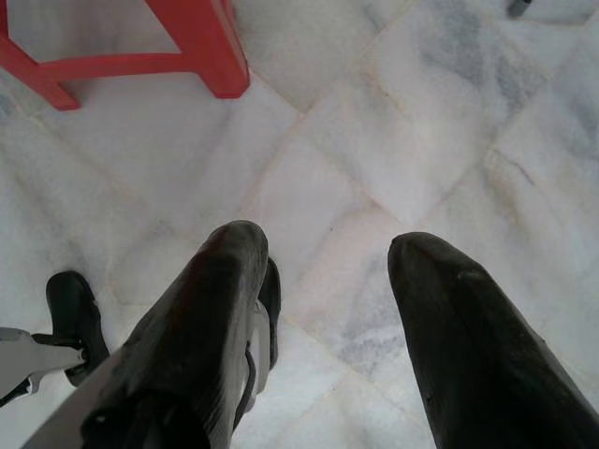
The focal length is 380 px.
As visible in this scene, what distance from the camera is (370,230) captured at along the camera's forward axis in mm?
647

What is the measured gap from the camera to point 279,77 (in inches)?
25.12

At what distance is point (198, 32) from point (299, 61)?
0.244 m

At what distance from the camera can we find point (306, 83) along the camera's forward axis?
0.640 m

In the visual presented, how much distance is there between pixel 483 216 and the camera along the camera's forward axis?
0.657 m

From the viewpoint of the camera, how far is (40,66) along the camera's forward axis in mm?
489

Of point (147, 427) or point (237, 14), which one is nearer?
point (147, 427)

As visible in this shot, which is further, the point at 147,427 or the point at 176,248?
the point at 176,248

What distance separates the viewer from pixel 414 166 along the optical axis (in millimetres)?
649

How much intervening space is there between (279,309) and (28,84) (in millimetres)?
498

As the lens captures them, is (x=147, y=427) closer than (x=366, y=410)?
Yes

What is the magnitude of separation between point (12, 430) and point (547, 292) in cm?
97.5

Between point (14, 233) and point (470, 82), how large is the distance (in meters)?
0.831

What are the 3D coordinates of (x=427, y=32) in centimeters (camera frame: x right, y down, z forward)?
(22.4, -32.6, 64.5)

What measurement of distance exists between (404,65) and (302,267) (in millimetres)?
392

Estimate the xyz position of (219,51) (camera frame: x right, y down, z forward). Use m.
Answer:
(-0.105, -0.222, 0.492)

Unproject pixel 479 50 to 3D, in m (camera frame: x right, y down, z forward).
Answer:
(0.318, -0.295, 0.648)

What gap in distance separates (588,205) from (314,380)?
584mm

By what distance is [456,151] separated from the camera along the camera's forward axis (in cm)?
65.1

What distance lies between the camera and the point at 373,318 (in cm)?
64.9

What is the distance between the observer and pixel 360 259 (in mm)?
647
